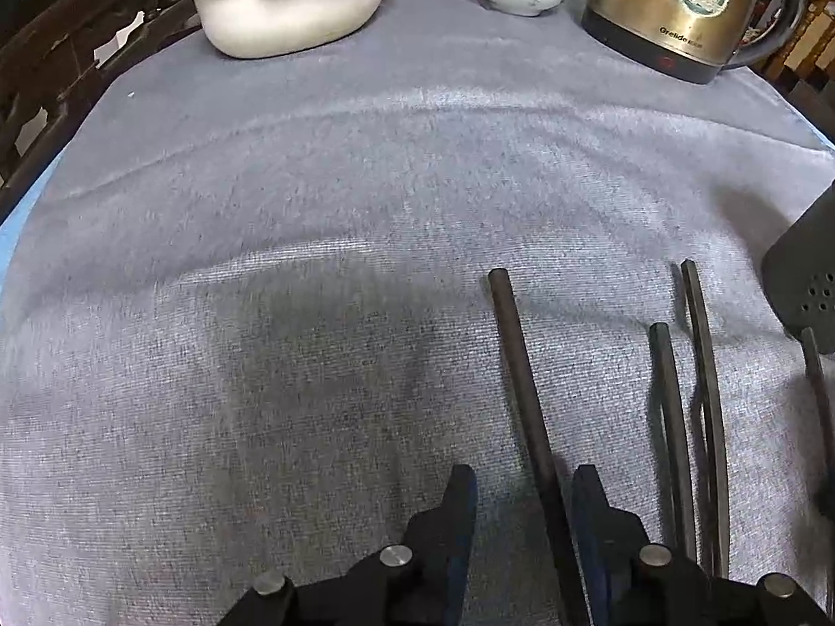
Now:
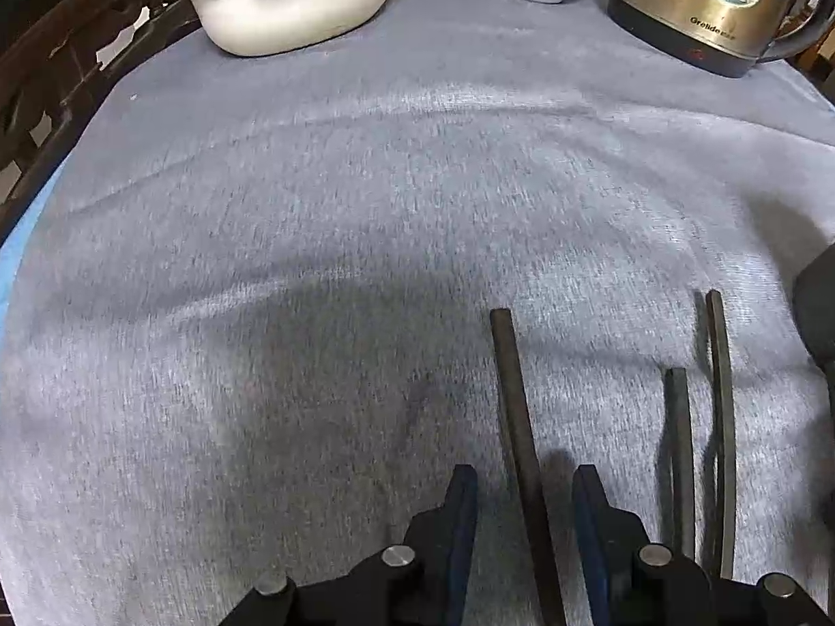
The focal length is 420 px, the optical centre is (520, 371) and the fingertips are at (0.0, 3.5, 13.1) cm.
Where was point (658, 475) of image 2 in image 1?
[650, 423]
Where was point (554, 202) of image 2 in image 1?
[540, 187]
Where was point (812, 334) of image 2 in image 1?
[782, 303]
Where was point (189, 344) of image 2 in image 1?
[198, 306]
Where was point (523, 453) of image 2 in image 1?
[525, 392]
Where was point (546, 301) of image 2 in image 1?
[536, 269]
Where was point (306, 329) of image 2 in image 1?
[315, 291]
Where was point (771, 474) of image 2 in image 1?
[754, 427]
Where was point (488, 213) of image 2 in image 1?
[480, 196]
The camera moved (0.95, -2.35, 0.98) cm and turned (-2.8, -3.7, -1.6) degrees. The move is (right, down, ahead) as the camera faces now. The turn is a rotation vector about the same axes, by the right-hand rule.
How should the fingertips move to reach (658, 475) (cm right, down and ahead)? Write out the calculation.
In image 1: (650, 423)
Lens distortion: small
Without the rotation = (650, 423) rotated by (2.8, 3.7, 1.6) degrees = (678, 407)
Shift in y = 407 - 475 = -68 px
Pixels from centre = 407 - 371 = 36 px
Depth = (focal length × move down - pixels from centre × move ahead) / shift = (420 × (-2.35) - 36 × 0.98) / (-68) = (-987 - 35.28) / (-68) = -1022.28 / (-68) = 15.0 cm
Right of the camera ≈ 5.3 cm
Down from the camera ≈ 4.0 cm
Offset = (right, down, depth) - fingertips = (5.3, 4.0, 15.0) - (0.0, 3.5, 13.1) = (5.3, 0.5, 1.9) cm
Between the fingers? no
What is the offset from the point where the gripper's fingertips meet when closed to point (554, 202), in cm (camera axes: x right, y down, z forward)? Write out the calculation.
In image 1: (540, 187)
Lens distortion: too large to triangulate
Estimated depth ≈ 17.6 cm
Right of the camera ≈ 1.5 cm
Down from the camera ≈ -7.5 cm
Offset = (right, down, depth) - fingertips = (1.5, -7.5, 17.6) - (0.0, 3.5, 13.1) = (1.5, -11.0, 4.5) cm
Between the fingers? no
